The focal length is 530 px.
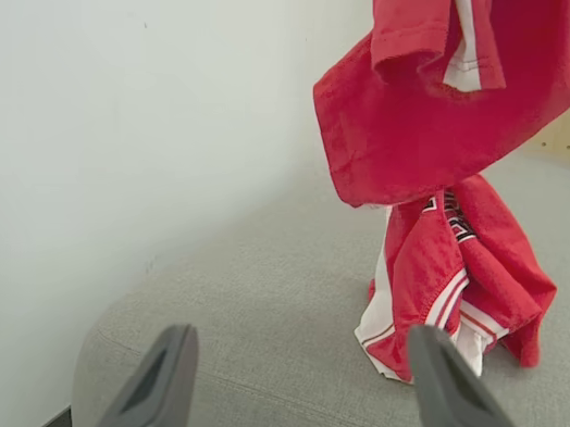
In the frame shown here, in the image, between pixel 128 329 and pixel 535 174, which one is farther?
pixel 535 174

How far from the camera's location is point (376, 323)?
1.660 feet

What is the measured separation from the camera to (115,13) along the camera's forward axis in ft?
2.910

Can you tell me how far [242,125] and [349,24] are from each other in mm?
609

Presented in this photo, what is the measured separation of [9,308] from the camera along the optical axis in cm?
79.5

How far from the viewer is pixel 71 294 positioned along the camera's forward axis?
893mm

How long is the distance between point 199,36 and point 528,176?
0.739 metres

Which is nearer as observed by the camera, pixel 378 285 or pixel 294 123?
pixel 378 285

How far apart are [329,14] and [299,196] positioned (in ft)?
2.648

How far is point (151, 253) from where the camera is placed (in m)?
1.055

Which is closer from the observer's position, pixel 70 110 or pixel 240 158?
pixel 70 110

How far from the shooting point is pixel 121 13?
0.894 meters

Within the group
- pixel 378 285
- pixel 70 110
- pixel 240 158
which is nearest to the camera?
pixel 378 285

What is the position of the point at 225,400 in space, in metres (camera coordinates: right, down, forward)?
(-0.058, 0.181, 0.496)

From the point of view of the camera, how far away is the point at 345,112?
1.441ft

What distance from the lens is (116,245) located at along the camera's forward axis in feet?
3.184

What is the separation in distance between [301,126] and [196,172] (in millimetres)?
473

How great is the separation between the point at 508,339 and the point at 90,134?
2.291 feet

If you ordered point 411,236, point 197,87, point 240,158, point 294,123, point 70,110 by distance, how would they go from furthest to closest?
point 294,123 > point 240,158 > point 197,87 > point 70,110 > point 411,236

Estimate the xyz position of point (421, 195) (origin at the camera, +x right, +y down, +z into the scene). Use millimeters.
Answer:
(111, -15, 427)

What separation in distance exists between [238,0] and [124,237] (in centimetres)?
54.4

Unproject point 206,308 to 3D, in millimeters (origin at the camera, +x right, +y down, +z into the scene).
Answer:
(-87, 105, 584)

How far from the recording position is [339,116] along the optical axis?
0.443 m
